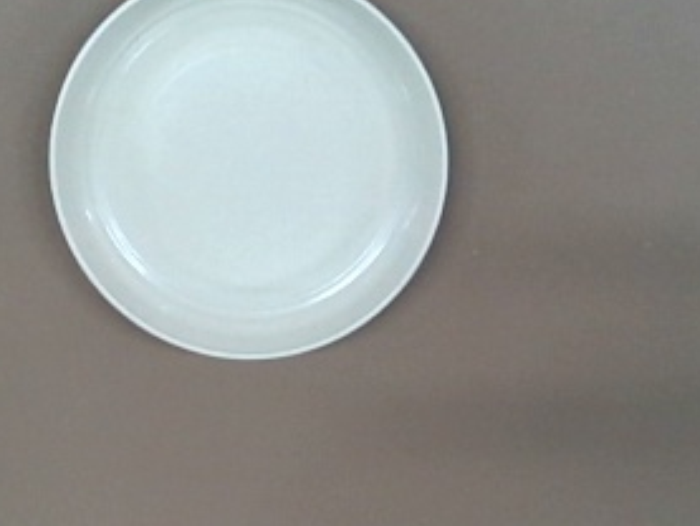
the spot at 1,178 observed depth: 507 millimeters.
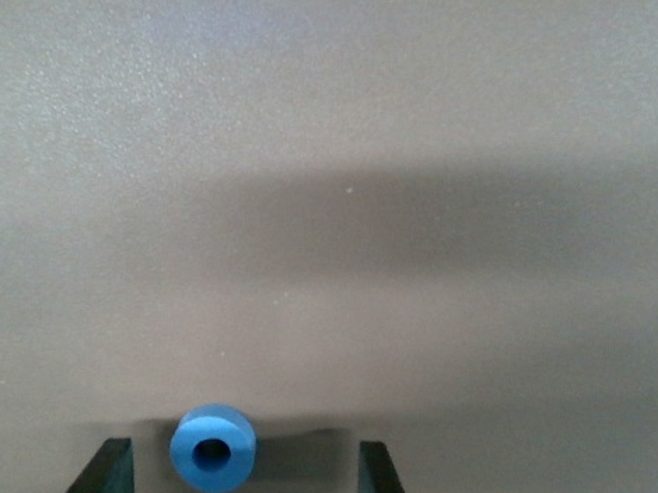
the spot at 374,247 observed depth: 154 millimeters.
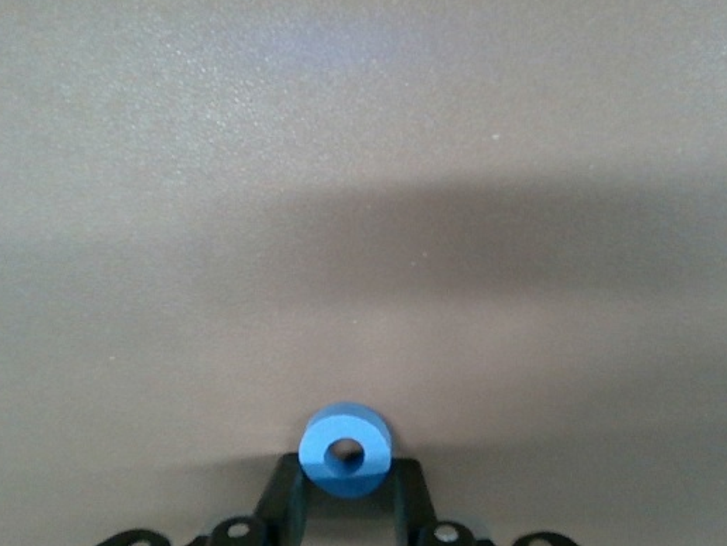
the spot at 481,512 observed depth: 156 millimeters.
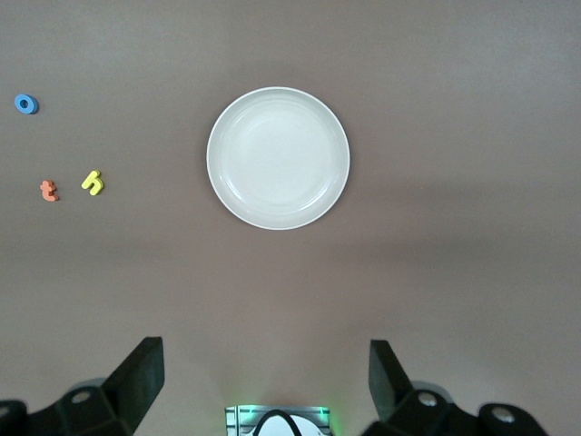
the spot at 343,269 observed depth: 569 millimeters.
